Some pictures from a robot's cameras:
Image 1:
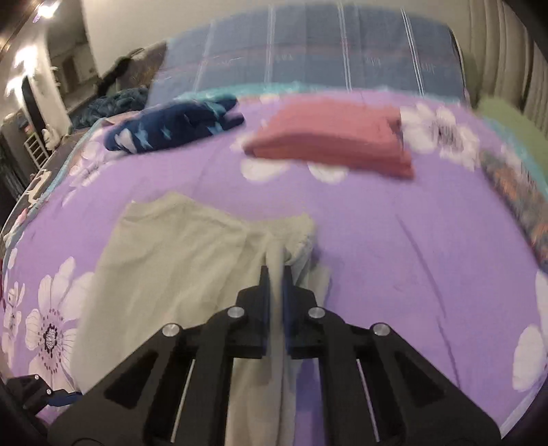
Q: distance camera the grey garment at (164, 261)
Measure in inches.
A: Approximately 6.5 inches.
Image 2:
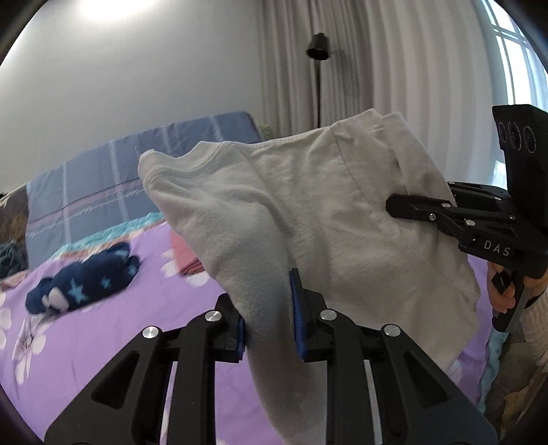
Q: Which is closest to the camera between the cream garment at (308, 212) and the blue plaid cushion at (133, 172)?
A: The cream garment.
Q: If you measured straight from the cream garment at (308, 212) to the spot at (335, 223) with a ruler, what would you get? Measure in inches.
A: Approximately 0.9 inches.
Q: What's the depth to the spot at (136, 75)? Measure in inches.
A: Approximately 33.3 inches.
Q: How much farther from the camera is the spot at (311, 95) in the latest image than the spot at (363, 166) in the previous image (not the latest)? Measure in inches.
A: 39.0 inches.
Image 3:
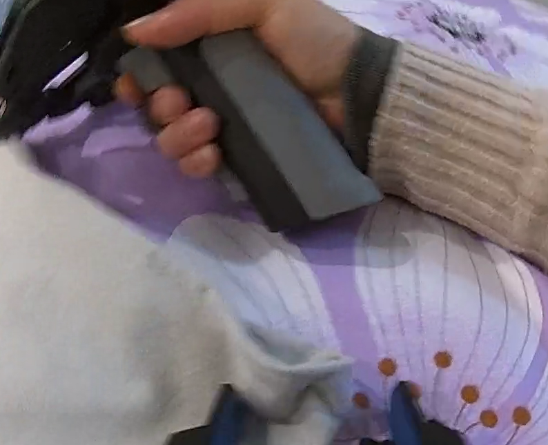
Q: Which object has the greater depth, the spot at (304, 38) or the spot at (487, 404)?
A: The spot at (304, 38).
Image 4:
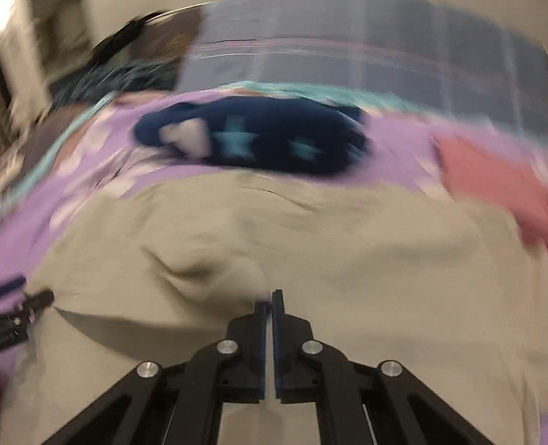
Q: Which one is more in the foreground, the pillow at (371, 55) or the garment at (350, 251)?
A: The garment.
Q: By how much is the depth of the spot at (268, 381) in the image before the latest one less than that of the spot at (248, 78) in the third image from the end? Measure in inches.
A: 49.3 inches.
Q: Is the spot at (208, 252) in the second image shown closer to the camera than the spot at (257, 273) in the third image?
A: Yes.
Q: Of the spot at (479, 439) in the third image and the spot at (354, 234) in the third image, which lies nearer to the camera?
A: The spot at (479, 439) in the third image.
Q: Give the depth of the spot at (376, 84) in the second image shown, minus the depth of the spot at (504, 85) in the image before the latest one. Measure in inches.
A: 29.0 inches.
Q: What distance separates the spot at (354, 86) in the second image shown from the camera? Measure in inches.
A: Approximately 36.5 inches.
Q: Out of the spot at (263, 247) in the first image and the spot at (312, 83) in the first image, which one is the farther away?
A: The spot at (312, 83) in the first image.
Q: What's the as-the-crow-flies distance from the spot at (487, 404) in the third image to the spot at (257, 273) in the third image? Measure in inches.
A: Approximately 3.6 inches.
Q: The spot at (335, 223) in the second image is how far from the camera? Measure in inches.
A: Approximately 6.1 inches.
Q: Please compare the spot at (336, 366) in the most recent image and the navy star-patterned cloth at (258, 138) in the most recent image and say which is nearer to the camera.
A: The spot at (336, 366) in the most recent image.
